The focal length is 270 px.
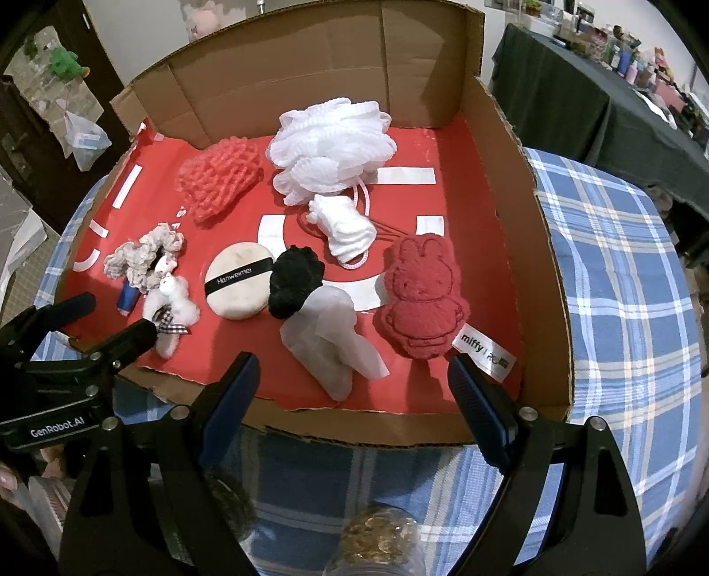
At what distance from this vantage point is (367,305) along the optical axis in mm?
165

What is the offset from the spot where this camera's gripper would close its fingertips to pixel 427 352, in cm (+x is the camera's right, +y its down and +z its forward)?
(3.7, -0.2, 0.2)

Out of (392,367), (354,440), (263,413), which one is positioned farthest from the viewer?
(392,367)

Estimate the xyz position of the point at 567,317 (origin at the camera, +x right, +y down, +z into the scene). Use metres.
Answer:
(0.079, 0.013, 0.077)

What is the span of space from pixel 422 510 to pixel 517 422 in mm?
98

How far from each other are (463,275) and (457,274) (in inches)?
1.14

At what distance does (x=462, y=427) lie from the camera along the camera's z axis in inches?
4.12

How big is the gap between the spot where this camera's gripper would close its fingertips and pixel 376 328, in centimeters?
3.4

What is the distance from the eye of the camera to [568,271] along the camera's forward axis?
15.6 centimetres

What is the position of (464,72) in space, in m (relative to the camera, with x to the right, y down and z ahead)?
(0.098, -0.183, 0.171)

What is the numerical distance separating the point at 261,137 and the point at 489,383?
0.307 metres

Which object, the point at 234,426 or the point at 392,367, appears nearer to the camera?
the point at 234,426

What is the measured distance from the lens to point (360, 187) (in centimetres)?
20.6

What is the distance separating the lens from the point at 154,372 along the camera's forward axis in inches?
5.61

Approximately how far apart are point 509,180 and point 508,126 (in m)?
0.035

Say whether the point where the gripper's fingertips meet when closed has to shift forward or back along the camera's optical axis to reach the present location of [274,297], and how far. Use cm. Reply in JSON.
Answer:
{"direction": "forward", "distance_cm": 1.9}

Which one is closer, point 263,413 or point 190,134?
point 263,413

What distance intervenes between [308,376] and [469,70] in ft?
0.853

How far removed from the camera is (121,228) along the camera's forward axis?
205 millimetres

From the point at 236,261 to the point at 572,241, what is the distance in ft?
0.851

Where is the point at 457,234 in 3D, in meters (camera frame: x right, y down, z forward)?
(0.073, -0.033, 0.178)

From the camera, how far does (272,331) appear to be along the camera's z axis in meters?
0.164

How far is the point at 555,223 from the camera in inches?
7.00

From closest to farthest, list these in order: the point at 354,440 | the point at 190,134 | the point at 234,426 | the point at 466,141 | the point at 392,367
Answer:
1. the point at 234,426
2. the point at 354,440
3. the point at 392,367
4. the point at 466,141
5. the point at 190,134

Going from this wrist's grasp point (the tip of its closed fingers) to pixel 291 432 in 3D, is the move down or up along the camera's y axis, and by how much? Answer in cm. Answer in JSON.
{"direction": "down", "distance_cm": 2.7}

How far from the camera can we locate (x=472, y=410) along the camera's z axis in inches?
3.24

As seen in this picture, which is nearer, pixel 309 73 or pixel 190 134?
pixel 309 73
